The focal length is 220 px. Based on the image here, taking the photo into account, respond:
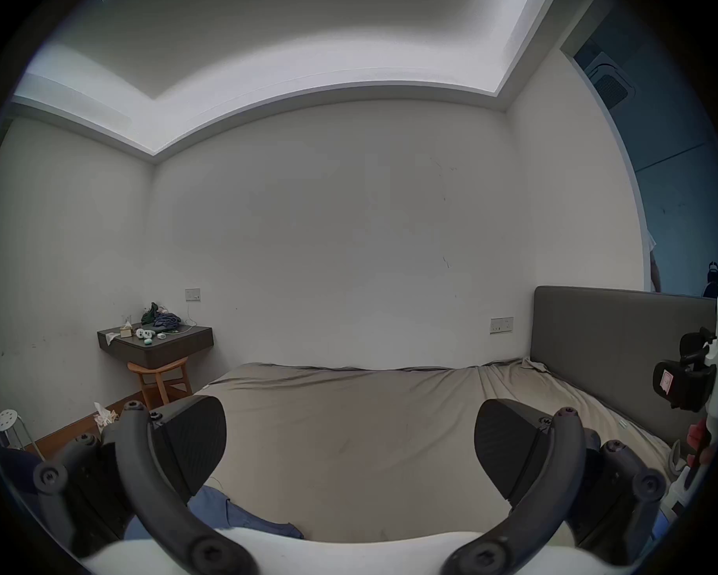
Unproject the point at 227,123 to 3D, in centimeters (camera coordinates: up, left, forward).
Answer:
(133.8, 104.9, 127.3)

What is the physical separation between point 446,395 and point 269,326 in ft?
3.722

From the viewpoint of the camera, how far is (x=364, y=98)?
1.230 m

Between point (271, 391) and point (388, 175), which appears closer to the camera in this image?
point (271, 391)

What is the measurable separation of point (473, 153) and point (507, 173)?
0.273m

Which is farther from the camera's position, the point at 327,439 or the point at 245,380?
the point at 245,380

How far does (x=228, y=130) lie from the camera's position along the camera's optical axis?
135.8cm

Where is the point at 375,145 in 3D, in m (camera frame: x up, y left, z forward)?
(0.928, -0.110, 1.271)

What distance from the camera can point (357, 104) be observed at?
1263mm

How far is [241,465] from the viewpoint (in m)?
0.480

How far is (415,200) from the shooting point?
126.6 cm

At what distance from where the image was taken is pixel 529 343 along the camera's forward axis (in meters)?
1.226

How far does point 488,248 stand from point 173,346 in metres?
2.048

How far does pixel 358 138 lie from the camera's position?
4.193ft

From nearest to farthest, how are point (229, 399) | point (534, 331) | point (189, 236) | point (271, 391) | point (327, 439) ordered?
1. point (327, 439)
2. point (229, 399)
3. point (271, 391)
4. point (534, 331)
5. point (189, 236)

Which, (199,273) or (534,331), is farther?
(199,273)

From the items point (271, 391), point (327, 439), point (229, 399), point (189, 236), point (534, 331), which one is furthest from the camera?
point (189, 236)

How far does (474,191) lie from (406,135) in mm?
577

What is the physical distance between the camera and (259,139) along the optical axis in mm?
1338

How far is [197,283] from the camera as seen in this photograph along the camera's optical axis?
1.420 metres

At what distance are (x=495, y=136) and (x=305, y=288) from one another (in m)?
1.739

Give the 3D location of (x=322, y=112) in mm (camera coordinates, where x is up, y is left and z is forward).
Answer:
(1275, 252, 1288)

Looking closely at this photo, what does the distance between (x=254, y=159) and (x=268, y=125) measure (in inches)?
12.47
